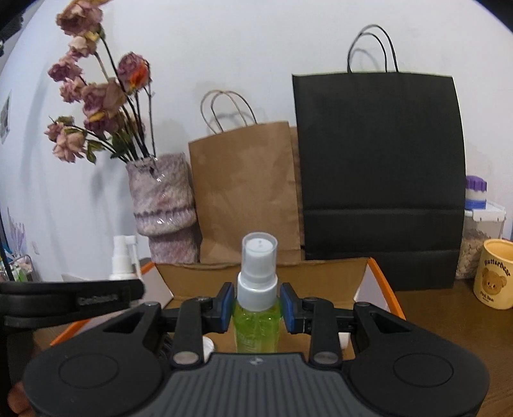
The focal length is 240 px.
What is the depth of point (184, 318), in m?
0.079
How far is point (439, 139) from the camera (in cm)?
24.0
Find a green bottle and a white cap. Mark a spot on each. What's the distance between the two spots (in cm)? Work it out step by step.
Green bottle: pixel (257, 316), depth ≈ 12.0 cm
White cap: pixel (257, 281), depth ≈ 11.4 cm
Offset across the image ≈ 2.0 cm
Depth offset = 12.0 − 11.4 = 0.6 cm
Distance = √(offset across the image² + depth offset²) = √(2.0² + 0.6²) = 2.1 cm
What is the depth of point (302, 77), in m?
0.285
